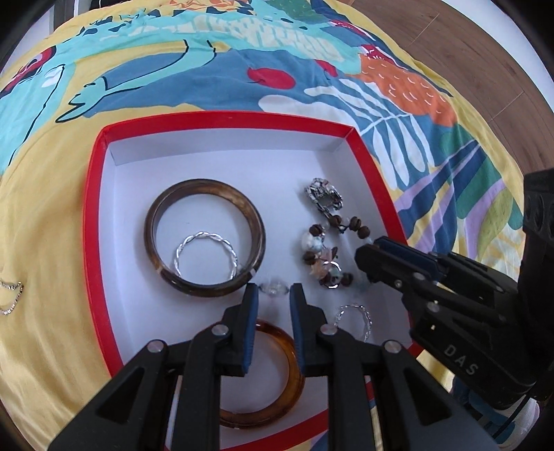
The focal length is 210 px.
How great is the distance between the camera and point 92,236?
7.9cm

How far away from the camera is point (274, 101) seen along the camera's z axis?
0.634 feet

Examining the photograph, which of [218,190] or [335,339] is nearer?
[335,339]

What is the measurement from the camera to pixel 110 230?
0.104 meters

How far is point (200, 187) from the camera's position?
0.134 m

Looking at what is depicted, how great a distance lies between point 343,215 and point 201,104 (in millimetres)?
161

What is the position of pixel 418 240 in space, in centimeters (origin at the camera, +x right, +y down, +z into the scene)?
(16.3, 0.8, 20.1)

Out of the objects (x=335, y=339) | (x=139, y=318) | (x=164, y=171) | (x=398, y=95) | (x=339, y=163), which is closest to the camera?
(x=335, y=339)

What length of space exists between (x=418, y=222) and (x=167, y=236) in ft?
0.838

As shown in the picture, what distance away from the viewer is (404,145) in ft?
0.853

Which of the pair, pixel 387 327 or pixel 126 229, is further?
pixel 387 327

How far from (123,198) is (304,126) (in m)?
0.146

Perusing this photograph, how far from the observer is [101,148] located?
0.293ft

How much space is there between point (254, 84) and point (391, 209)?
194mm

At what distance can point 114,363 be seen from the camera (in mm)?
65

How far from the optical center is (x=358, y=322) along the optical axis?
0.493 feet

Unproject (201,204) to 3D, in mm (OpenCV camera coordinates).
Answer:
(-48, -19, 136)

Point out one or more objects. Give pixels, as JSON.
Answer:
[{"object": "dark brown bangle", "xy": [205, 239]}, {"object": "amber bangle", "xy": [277, 378]}, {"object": "twisted silver ring", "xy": [206, 256]}, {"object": "small silver ring", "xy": [275, 288]}]
